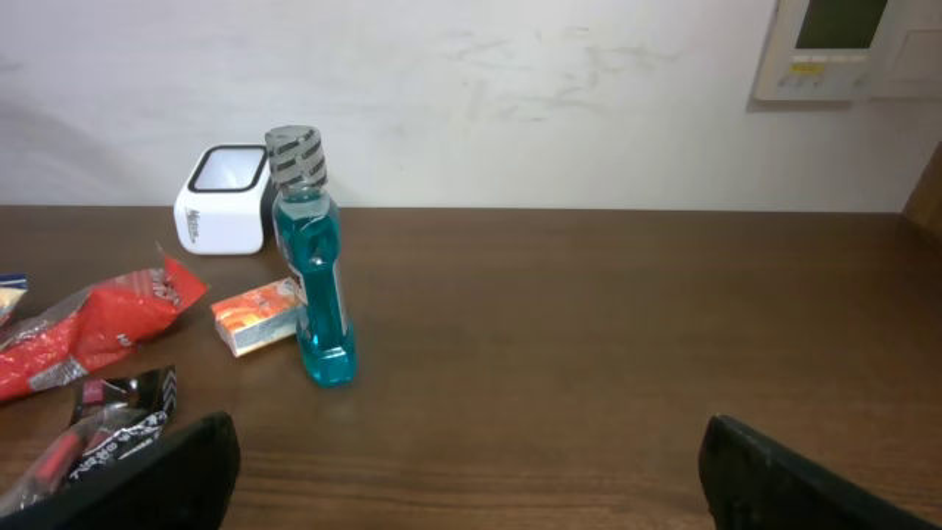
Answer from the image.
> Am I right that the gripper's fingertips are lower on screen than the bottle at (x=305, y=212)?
yes
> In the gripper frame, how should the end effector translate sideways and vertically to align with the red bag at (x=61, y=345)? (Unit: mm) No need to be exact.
left by 286; down by 119
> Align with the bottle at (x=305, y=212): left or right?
left
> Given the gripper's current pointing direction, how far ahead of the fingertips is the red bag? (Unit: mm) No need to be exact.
204
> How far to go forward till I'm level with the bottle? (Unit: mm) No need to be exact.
193
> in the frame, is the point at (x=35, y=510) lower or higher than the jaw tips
lower
